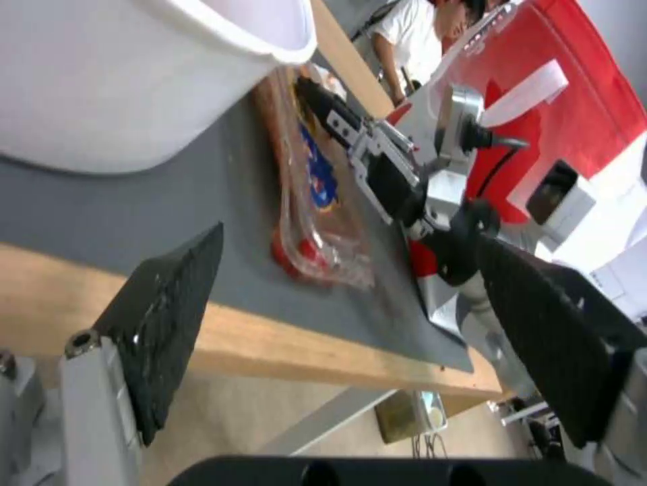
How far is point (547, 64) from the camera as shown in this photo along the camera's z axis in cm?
33.0

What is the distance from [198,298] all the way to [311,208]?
0.131 m

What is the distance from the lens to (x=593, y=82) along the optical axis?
323 millimetres

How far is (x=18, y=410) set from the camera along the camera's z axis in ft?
0.228

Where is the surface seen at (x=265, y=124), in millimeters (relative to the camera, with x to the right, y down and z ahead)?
(-49, -79, 284)

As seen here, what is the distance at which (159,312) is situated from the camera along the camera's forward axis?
0.084 meters

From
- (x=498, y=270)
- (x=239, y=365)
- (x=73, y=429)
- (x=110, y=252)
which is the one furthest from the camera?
(x=239, y=365)

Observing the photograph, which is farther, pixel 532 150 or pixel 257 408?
pixel 257 408

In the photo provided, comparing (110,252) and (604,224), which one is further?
(604,224)

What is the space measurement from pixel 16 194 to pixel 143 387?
0.330 feet

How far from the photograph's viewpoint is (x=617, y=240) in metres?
0.405

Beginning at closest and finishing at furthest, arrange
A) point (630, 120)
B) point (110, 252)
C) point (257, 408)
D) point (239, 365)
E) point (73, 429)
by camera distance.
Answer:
point (73, 429), point (110, 252), point (239, 365), point (630, 120), point (257, 408)

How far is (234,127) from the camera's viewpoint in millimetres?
259

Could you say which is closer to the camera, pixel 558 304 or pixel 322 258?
pixel 558 304

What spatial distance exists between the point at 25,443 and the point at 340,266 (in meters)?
0.182

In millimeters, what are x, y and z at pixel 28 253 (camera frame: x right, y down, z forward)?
(-112, 2, 124)

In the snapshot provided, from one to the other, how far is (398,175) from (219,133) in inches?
5.51

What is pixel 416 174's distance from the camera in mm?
263

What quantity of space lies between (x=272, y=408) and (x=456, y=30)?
6.631 feet

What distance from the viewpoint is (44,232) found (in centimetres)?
12.9

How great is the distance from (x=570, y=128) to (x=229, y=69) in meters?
0.364

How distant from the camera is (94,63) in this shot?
10.3cm

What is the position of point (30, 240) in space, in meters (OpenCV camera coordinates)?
(-0.113, -0.002, 0.125)
